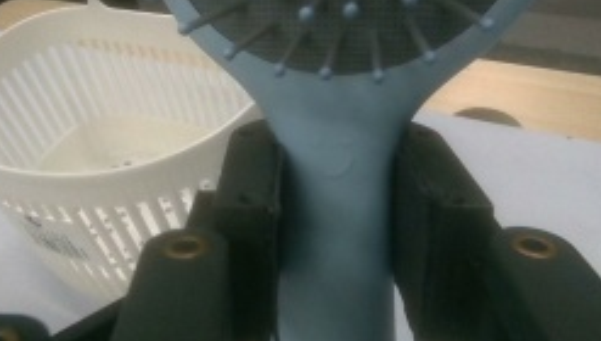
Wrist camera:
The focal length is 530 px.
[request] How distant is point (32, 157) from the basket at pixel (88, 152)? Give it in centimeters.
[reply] 3.8
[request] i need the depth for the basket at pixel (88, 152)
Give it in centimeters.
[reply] 32.2
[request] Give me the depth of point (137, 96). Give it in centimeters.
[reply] 30.6
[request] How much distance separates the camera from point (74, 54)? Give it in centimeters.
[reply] 29.1
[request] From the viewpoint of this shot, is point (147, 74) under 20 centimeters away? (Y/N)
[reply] N
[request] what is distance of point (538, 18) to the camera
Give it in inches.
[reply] 65.0
